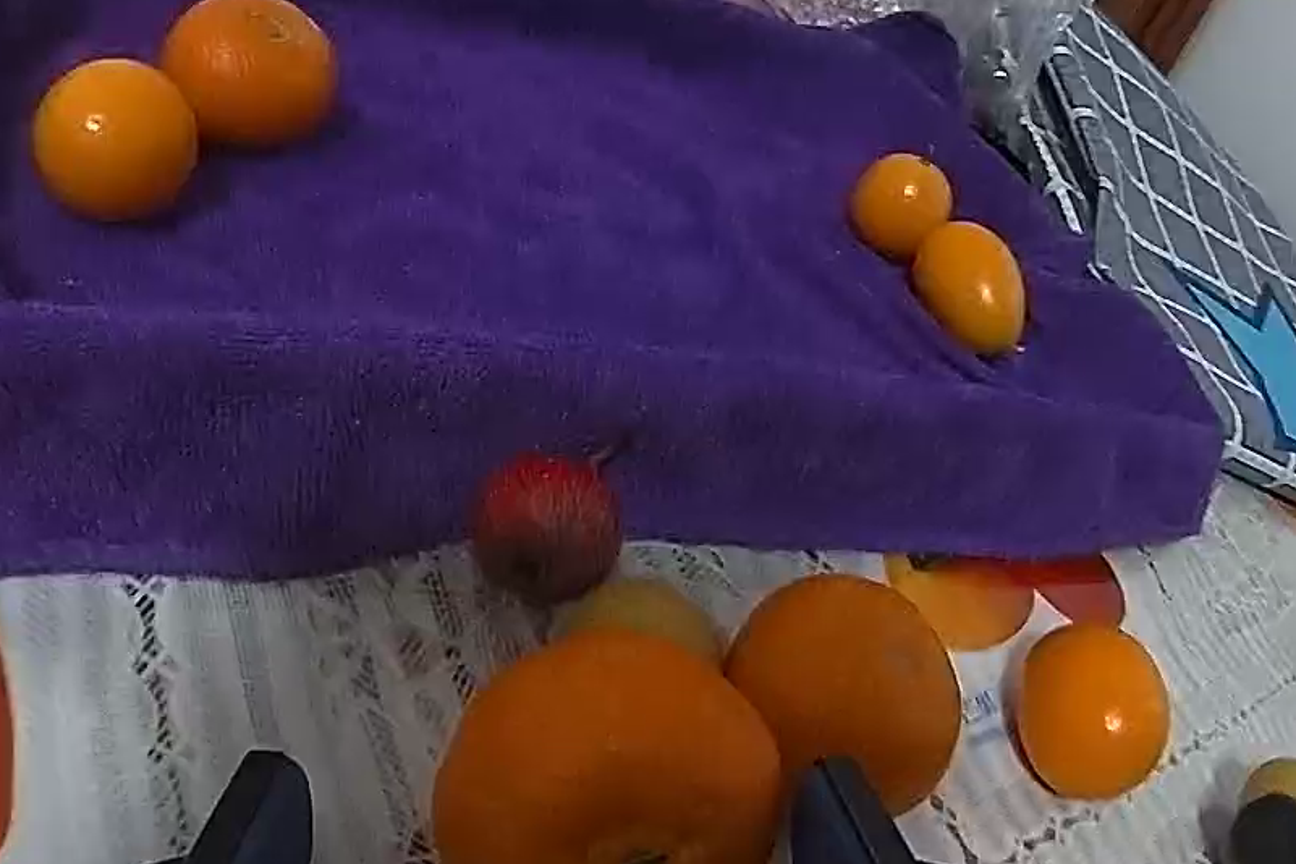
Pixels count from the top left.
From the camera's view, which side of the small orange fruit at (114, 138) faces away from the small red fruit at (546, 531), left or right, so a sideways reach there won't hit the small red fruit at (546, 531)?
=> left
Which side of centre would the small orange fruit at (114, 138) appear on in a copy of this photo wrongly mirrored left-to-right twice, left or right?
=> left
